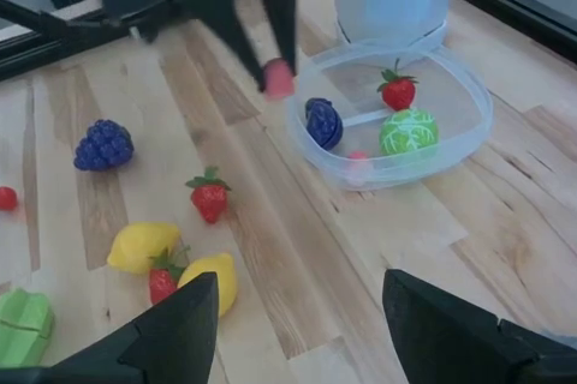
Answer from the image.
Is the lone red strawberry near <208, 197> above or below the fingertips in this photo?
In the photo, the lone red strawberry near <208, 197> is above the fingertips.

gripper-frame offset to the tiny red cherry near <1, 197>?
The gripper should go 28.6 cm left, 6.6 cm down and 29.1 cm forward.

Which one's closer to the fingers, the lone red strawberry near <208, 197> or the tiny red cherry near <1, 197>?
Closer one's the lone red strawberry.

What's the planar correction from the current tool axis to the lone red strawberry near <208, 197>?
Move 6.1 cm left and 4.9 cm down.

